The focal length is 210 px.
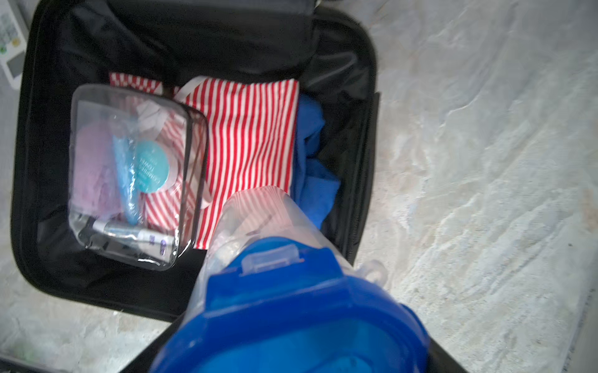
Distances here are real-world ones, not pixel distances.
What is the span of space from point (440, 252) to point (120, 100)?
0.464 metres

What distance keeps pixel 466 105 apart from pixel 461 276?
9.03 inches

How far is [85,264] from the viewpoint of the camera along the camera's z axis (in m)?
0.275

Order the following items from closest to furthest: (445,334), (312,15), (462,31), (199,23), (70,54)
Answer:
(312,15)
(199,23)
(70,54)
(462,31)
(445,334)

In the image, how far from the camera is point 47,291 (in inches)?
9.80

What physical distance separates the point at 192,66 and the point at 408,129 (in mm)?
322

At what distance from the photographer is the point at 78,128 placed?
0.827ft

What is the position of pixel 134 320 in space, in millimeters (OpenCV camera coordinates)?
(-270, 198, 366)

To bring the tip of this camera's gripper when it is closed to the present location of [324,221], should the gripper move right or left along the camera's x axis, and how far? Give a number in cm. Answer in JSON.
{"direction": "right", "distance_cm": 4.3}

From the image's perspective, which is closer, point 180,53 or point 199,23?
point 199,23

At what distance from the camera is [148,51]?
0.281 meters

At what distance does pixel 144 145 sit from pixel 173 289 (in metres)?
0.179

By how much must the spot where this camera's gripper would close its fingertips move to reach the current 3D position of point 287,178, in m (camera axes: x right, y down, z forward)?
(0.000, -0.073, 0.146)

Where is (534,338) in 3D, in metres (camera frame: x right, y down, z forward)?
(0.361, 0.189, 0.305)

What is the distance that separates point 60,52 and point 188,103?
161 mm

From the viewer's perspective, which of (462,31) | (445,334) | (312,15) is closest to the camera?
(312,15)

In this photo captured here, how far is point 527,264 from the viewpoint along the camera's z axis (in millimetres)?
298

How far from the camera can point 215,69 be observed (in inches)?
11.54

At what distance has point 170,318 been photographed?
24.4 cm

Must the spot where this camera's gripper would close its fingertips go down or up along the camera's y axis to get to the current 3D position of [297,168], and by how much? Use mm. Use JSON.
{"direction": "up", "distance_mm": 83}

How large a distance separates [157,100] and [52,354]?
1.621 ft

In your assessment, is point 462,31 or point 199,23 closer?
point 199,23

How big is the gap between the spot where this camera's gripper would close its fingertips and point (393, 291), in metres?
0.288

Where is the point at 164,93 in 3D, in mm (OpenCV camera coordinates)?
(-161, -129, 272)

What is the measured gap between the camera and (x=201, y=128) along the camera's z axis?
0.265m

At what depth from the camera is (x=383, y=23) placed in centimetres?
29.3

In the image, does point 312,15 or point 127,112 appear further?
point 127,112
